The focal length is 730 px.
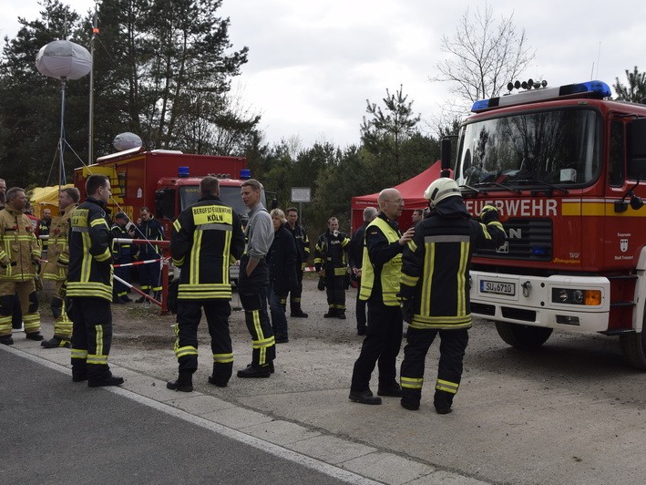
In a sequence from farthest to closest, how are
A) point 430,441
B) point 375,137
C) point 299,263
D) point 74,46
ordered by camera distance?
1. point 375,137
2. point 74,46
3. point 299,263
4. point 430,441

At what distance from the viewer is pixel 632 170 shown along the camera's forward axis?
7.14 m

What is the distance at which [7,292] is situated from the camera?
9.05 meters

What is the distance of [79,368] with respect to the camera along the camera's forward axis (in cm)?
707

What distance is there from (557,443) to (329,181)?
2405cm

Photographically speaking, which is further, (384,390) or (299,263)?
(299,263)

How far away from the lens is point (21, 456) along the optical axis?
5.02 m

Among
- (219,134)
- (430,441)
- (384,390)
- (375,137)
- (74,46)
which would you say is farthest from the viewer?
(219,134)

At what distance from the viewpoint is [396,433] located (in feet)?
17.7

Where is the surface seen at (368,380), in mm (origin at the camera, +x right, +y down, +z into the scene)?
(393, 1180, 6278)

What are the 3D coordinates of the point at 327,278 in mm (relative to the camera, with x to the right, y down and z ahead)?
(84, 608, 12442)

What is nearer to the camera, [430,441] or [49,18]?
[430,441]

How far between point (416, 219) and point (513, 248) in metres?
1.80

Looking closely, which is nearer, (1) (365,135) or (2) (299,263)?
(2) (299,263)

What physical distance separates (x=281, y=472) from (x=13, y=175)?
122 feet

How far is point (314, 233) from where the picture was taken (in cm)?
3044

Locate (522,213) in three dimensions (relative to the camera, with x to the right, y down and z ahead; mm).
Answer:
(2089, -300, 7549)

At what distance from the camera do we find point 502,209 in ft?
25.4

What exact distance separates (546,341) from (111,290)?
19.3 feet

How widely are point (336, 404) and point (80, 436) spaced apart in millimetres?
2037

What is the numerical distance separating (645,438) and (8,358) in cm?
649

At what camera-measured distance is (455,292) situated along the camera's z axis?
230 inches

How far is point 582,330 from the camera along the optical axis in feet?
23.1
